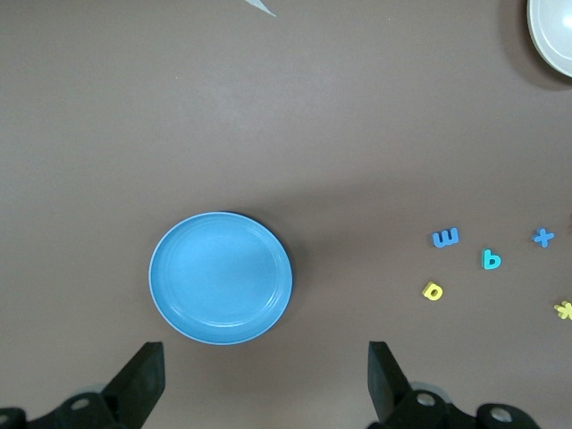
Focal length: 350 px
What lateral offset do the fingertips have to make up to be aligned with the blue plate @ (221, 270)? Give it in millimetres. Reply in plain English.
The lateral offset of the blue plate @ (221, 270) from the gripper fingertips is 87 mm to the left.
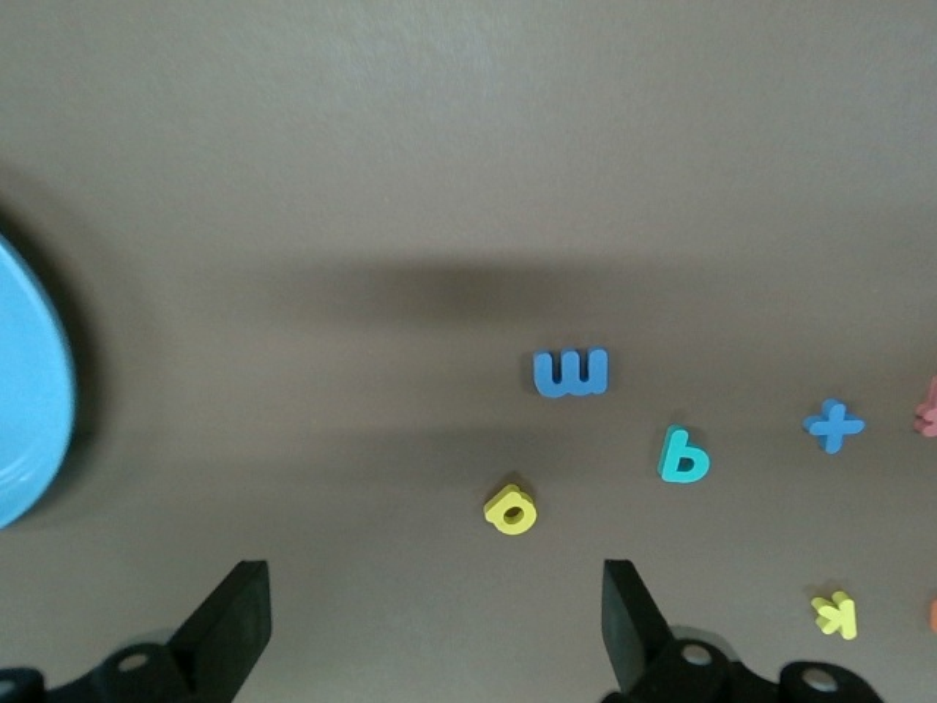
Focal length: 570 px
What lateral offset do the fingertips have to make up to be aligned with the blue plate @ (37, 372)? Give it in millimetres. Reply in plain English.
The lateral offset of the blue plate @ (37, 372) from the gripper fingertips is 196 mm to the left.
